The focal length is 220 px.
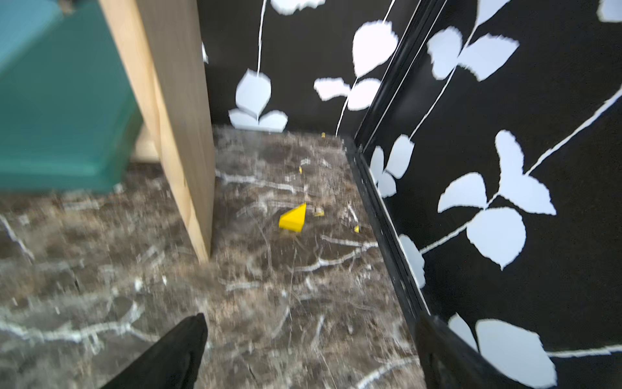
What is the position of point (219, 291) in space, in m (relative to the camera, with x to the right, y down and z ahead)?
(-0.127, 0.122, 0.312)

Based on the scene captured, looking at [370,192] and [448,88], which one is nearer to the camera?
[448,88]

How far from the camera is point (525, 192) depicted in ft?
0.977

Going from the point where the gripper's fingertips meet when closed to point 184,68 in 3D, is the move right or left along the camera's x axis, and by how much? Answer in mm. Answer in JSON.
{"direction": "left", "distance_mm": 105}

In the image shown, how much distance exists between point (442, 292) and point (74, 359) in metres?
0.543

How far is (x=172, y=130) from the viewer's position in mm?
153

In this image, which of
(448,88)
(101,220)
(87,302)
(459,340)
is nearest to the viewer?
(459,340)

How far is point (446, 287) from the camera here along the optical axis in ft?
1.333

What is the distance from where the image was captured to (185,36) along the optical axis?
0.622 feet

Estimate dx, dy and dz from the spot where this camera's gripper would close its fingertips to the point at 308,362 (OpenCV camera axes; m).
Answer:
(0.000, 0.151, 0.196)

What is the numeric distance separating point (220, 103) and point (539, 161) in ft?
1.840

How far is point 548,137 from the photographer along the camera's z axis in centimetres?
27.7

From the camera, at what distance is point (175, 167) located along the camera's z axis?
0.177 metres

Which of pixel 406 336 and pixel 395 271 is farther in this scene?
pixel 395 271

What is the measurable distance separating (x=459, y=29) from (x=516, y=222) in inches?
12.16

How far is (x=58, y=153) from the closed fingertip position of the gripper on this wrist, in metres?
0.150

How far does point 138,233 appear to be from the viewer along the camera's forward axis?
12.94 inches

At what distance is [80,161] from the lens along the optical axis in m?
0.113

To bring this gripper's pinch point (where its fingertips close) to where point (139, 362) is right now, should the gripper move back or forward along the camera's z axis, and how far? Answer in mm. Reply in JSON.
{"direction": "back", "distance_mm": 29}

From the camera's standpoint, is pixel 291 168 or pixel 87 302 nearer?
pixel 87 302

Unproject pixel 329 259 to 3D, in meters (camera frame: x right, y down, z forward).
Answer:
(0.039, 0.098, 0.382)

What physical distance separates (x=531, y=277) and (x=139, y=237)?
0.556 m

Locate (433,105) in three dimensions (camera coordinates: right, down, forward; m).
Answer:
(0.246, -0.171, 0.424)

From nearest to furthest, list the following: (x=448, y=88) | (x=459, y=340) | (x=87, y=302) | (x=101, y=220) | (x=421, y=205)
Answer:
(x=459, y=340) < (x=87, y=302) < (x=101, y=220) < (x=448, y=88) < (x=421, y=205)

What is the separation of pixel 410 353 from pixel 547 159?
0.309m

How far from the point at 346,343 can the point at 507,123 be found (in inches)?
14.94

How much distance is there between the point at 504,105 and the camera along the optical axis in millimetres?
321
